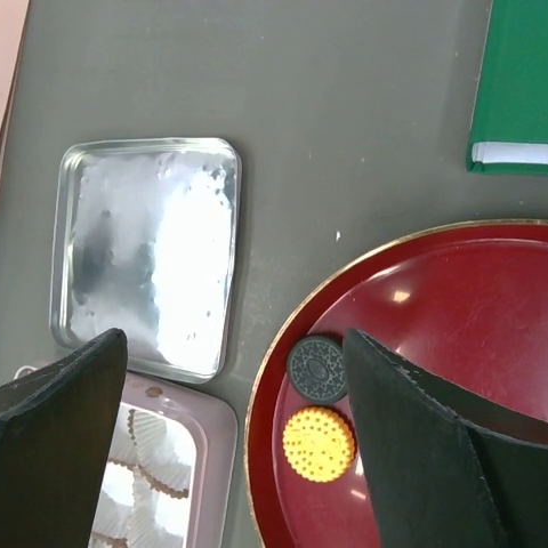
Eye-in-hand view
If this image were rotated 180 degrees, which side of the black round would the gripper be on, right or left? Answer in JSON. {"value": "right"}
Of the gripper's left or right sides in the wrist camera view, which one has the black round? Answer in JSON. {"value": "right"}
